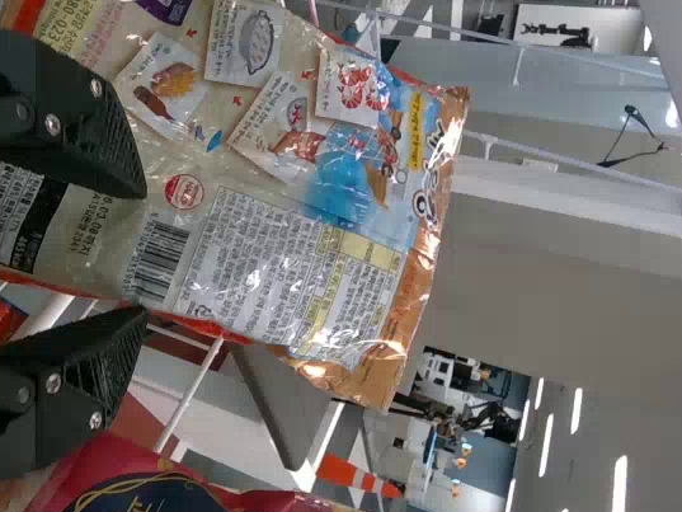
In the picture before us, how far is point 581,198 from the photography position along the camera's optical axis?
25.1cm

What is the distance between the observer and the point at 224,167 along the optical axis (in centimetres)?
20.4

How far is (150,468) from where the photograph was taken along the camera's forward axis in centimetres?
15.8

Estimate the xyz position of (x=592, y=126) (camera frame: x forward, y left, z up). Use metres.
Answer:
(1.703, -0.844, 0.437)

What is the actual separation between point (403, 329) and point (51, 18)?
19.6cm

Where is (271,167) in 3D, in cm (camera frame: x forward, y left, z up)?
(21.1, 3.0, 3.8)

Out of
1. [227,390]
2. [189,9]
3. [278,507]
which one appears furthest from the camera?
[227,390]

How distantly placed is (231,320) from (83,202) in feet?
0.235

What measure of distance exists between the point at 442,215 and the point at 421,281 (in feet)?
0.133

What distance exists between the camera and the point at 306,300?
210 millimetres

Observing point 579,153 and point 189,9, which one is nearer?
point 189,9

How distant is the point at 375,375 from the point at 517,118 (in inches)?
71.84

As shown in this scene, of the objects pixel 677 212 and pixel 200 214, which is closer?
pixel 200 214

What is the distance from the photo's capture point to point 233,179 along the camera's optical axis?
0.668 ft

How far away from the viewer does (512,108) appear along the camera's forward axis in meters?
1.875

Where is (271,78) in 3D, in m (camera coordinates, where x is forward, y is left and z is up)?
(0.216, 0.031, 0.078)

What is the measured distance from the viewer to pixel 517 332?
186.6 centimetres

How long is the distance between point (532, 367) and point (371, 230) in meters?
1.957

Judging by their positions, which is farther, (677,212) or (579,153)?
(579,153)

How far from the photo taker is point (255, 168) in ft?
0.684

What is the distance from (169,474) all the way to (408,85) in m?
0.202

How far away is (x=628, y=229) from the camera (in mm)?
255

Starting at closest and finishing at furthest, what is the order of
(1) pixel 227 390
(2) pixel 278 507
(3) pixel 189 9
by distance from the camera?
(2) pixel 278 507 < (3) pixel 189 9 < (1) pixel 227 390
